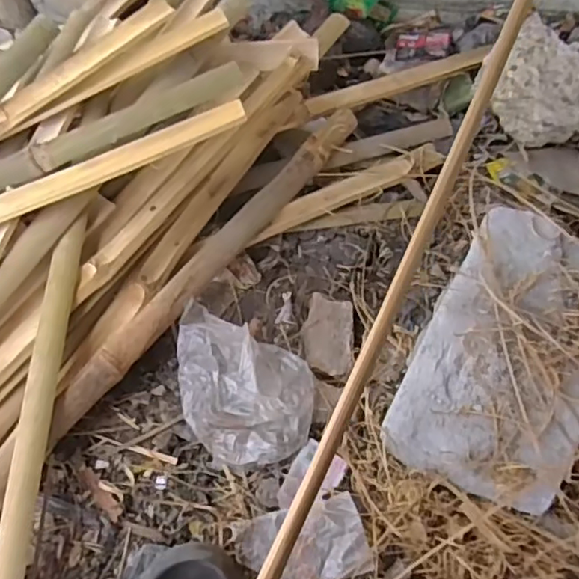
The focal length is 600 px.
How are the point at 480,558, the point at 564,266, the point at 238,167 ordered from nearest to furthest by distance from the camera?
the point at 480,558, the point at 564,266, the point at 238,167

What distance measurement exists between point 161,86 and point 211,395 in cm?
38.7

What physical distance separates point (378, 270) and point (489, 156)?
0.279 meters

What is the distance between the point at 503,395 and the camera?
2.177ft

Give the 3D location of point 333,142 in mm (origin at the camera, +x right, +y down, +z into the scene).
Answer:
(64, -216, 896)

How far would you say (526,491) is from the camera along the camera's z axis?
2.129 feet

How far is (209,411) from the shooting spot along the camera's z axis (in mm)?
709

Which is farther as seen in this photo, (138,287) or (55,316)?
(138,287)

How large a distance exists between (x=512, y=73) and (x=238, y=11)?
1.337 ft

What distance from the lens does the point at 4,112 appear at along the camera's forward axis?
0.746 meters

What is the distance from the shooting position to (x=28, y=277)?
0.734 meters

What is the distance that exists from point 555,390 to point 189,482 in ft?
1.429

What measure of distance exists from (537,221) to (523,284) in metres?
0.096

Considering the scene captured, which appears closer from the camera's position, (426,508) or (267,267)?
(426,508)

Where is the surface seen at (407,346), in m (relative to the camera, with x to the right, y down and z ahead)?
(0.156, 0.077, 0.796)

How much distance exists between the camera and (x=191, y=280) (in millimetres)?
781

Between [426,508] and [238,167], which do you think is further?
[238,167]

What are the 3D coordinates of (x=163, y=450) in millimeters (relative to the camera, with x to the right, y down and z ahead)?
(-158, 202, 735)

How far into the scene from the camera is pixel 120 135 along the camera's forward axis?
74.1 centimetres

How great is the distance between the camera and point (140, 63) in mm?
771

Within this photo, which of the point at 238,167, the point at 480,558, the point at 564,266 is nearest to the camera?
the point at 480,558

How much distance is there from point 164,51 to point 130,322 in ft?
1.144

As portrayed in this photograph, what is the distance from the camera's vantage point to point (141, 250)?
76.5 cm
